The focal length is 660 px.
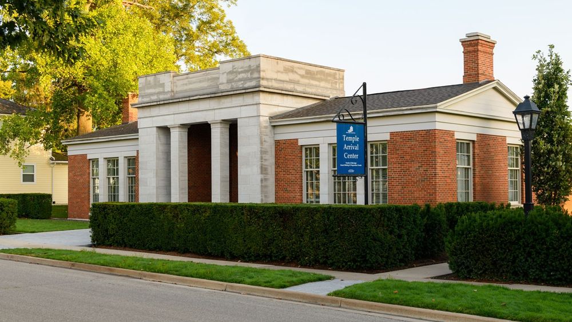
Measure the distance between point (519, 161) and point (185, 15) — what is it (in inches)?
1395

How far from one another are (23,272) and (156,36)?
3202cm

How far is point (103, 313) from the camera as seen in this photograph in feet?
33.3

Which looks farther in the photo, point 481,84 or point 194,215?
point 481,84

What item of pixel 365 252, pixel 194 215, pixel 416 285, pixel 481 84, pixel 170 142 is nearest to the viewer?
pixel 416 285

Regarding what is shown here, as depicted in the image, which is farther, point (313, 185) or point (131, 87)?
point (131, 87)

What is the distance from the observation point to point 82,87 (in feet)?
136

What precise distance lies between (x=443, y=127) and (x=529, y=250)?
340 inches

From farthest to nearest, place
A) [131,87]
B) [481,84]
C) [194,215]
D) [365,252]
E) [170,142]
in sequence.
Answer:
[131,87] → [170,142] → [481,84] → [194,215] → [365,252]

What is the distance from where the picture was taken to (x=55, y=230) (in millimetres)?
27672

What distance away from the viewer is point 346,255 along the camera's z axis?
15016 mm

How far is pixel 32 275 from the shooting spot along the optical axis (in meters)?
14.7

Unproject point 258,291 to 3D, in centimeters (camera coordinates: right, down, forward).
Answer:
(-52, 244, 1231)

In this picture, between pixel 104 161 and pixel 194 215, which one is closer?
pixel 194 215

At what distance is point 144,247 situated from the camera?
19953 mm

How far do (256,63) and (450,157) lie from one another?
8.58m

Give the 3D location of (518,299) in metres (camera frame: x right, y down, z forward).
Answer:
(3.64, 2.18, 10.35)

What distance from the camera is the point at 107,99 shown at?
3825 centimetres

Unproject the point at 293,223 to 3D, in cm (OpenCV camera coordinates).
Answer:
(17, 152, 1606)

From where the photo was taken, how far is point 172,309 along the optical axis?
34.6ft

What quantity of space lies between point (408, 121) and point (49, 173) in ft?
124

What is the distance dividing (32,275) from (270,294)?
239 inches

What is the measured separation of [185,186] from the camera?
28000mm
